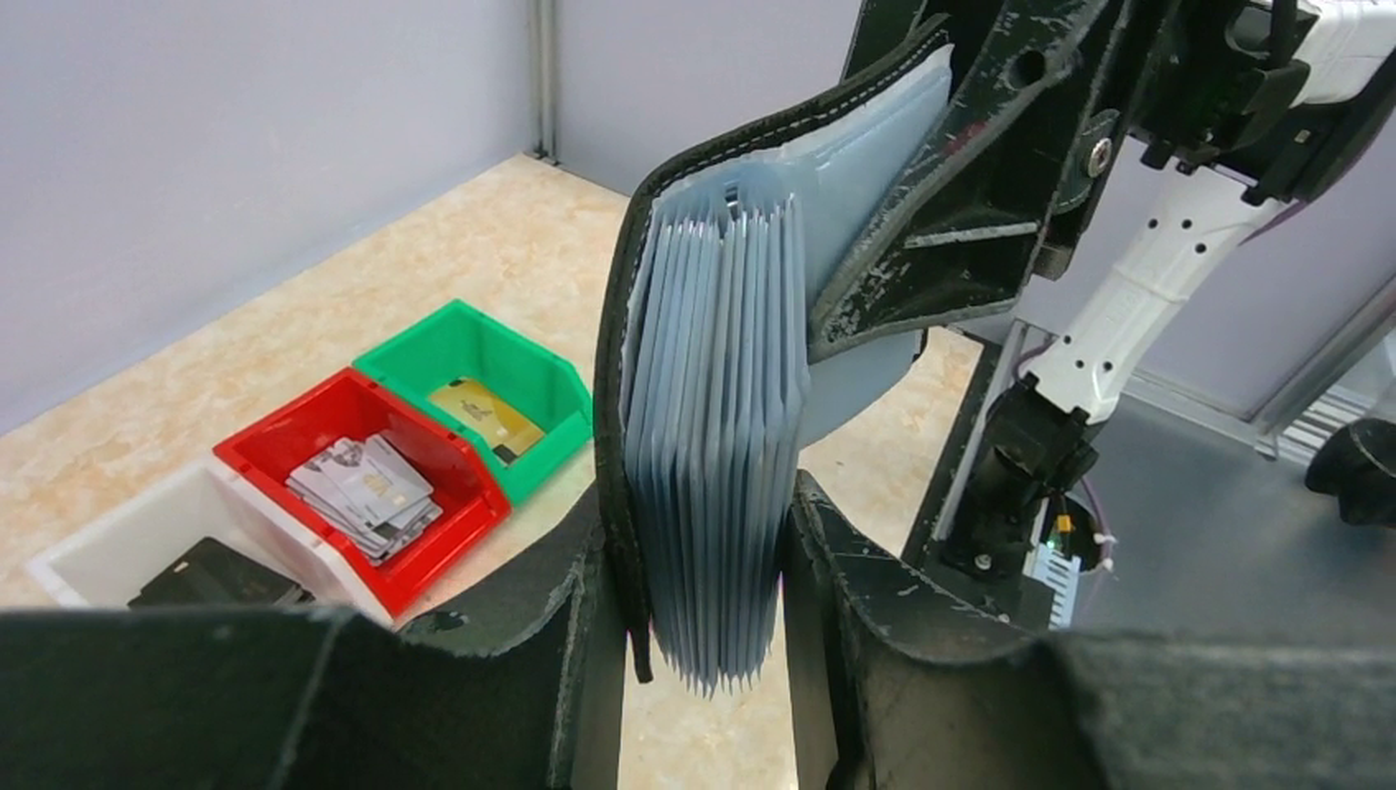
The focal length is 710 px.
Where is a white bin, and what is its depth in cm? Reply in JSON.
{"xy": [116, 560], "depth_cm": 47.7}
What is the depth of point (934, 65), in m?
0.157
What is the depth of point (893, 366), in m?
0.199
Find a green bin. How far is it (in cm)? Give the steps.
Position in the image: (476, 353)
Opposite edges: (416, 324), (570, 460)
Span in pixels = √((570 − 416)² + (460 − 324)²) = 205 px
Physical span ≈ 18.8 cm
Depth = focal length × physical span / span in pixels = 710 × 18.8 / 205 = 65.1 cm
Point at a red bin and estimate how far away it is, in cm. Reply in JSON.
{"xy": [274, 455], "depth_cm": 55.6}
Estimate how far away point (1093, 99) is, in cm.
17.2
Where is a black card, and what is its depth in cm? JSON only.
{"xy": [206, 575], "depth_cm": 50.6}
